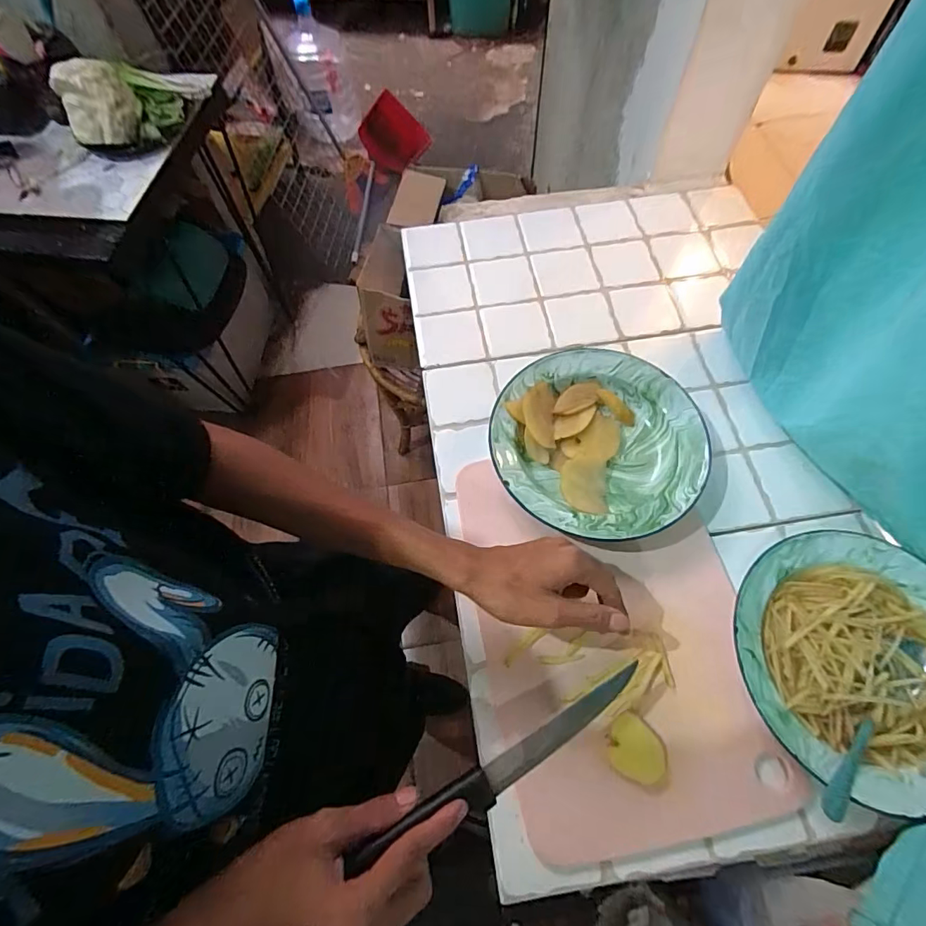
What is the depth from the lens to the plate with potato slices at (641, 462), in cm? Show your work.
Opposite edges: (488, 444), (711, 444)
True span across the line of sight ≈ 23.5 cm
Span in pixels = 711 - 488 = 223 px
Focal length ≈ 470 px
Depth = focal length × true span / span in pixels = 470 × 23.5 / 223 = 49.5 cm
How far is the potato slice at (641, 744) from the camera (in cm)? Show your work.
Opposite edges: (637, 713), (637, 784)
True span across the line of sight ≈ 5.9 cm
Span in pixels = 784 - 713 = 71 px
Depth = focal length × true span / span in pixels = 470 × 5.9 / 71 = 39.1 cm
